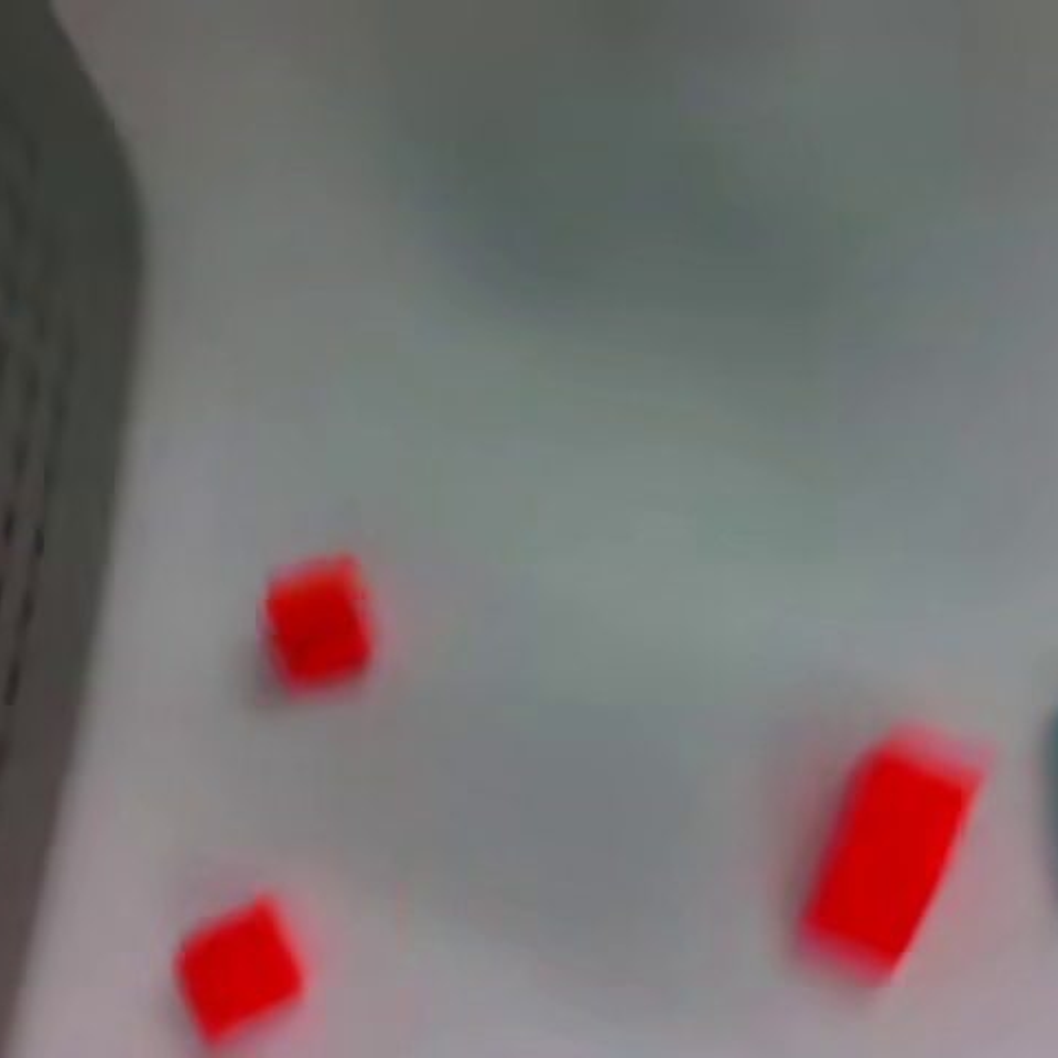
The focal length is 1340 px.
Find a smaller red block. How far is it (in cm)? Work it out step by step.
Location: (236, 970)
Opposite edges: (183, 996), (290, 947)
Size in pixels = sqrt((290 - 183)**2 + (996 - 947)**2) = 118 px
True size ~ 1.8 cm
Distance = focal length * true size / size in pixels = 1340 * 1.8 / 118 = 20.4 cm
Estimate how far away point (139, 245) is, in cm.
24.5
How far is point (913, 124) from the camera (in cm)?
23.9
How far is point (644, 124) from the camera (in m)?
0.243
